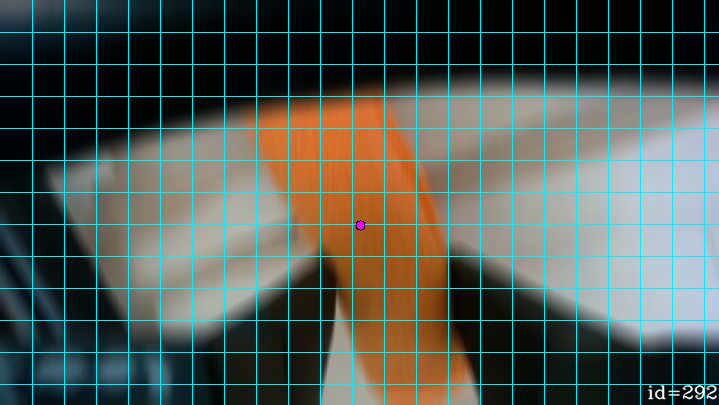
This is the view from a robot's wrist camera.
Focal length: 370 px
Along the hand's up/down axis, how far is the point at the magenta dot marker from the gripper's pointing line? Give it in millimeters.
Up 18 millimetres
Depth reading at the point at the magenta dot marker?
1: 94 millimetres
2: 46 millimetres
1
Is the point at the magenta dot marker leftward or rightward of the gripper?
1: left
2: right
1
